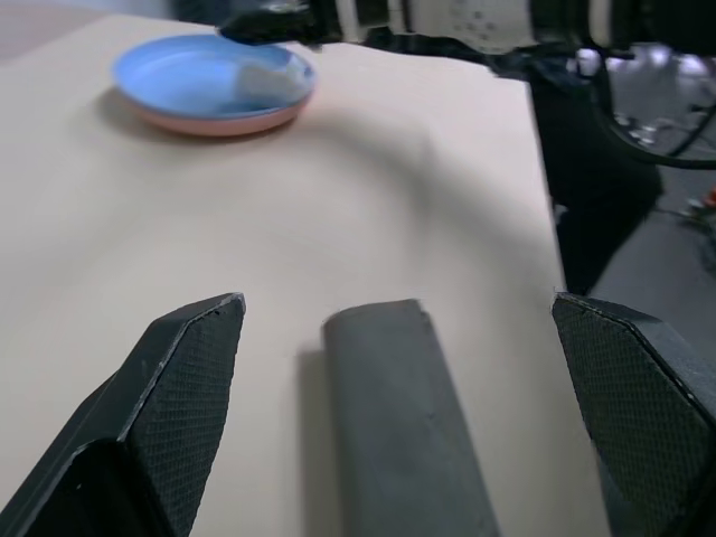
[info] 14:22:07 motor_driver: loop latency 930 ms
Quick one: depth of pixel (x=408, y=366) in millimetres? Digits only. 214
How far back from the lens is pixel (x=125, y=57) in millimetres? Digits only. 460
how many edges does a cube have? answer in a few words 12 edges
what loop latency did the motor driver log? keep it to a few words 930 ms
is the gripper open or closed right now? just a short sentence the gripper is open.
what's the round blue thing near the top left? a plate or shallow dish
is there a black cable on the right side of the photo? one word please yes
